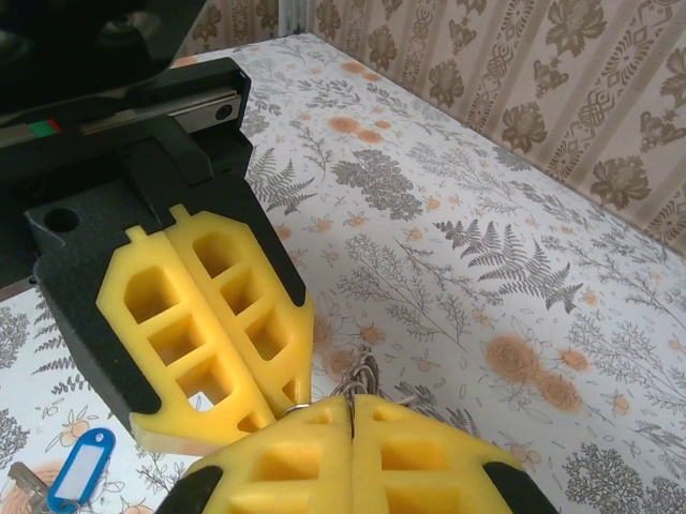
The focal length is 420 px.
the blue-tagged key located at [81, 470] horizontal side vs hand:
Left
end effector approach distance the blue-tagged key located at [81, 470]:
106 millimeters
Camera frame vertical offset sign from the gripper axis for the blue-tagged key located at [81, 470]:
Down
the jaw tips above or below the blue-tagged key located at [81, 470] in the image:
Above
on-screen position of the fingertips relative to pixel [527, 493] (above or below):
Above
